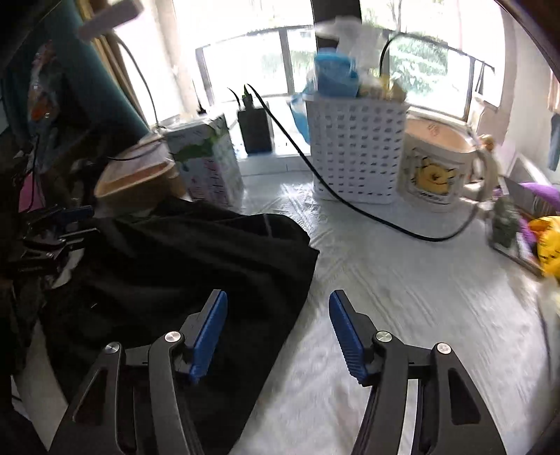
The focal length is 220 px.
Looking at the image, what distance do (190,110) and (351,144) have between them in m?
1.979

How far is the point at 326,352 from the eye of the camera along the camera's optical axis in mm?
135

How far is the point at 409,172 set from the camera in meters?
0.190

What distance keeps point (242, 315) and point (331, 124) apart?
0.564 feet

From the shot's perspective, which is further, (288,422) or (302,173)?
(302,173)

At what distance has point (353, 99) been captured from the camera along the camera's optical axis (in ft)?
0.465

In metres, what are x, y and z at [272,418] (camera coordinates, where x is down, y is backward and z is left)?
(0.119, -0.109, 0.004)

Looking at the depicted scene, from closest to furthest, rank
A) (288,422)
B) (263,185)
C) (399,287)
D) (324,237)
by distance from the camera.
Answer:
1. (288,422)
2. (399,287)
3. (324,237)
4. (263,185)

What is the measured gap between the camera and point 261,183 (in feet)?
0.900

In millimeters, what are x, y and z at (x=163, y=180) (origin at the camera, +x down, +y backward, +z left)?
(-77, -244, 148)

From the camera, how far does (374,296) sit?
0.155m

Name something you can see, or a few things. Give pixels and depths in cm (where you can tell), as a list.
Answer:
- black cable [350, 206]
- cartoon-printed tub [438, 165]: 15.8 cm
- white-covered table [403, 298]: 14.8 cm

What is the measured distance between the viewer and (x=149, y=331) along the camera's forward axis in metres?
0.133

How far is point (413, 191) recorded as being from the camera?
198 mm

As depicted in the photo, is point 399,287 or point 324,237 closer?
point 399,287

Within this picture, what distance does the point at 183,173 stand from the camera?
0.232 meters

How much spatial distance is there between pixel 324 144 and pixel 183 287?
0.571 ft

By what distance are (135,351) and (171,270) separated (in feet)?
0.320
